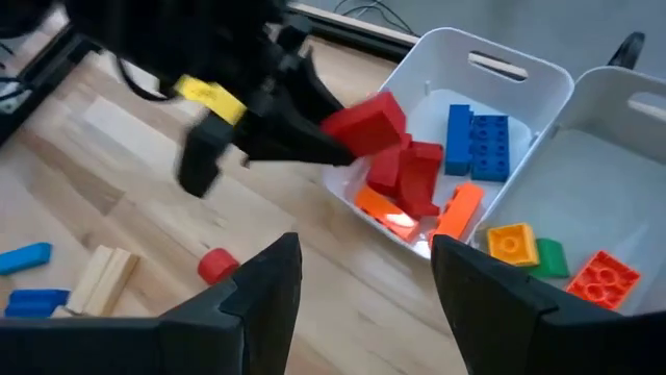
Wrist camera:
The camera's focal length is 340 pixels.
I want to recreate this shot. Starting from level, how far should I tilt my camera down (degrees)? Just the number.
63
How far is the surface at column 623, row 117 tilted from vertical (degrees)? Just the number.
4
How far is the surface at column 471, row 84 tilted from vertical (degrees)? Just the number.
6
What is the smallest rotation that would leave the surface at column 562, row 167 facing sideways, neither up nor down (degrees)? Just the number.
89
